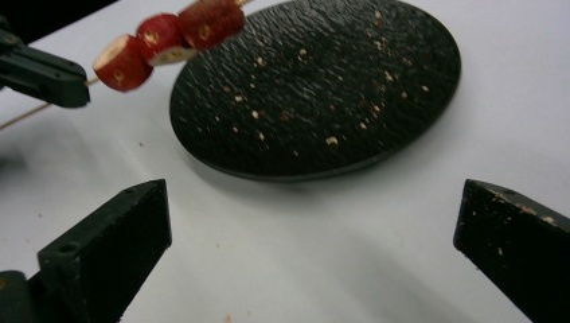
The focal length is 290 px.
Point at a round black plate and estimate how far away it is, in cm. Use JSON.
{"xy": [319, 90], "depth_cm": 21.5}
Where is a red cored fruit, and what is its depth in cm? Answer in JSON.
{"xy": [121, 69], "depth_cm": 15.1}
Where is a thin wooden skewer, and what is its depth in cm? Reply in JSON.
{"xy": [20, 117], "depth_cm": 30.6}
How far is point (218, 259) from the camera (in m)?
0.163
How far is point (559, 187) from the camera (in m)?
0.147
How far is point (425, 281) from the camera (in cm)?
13.4
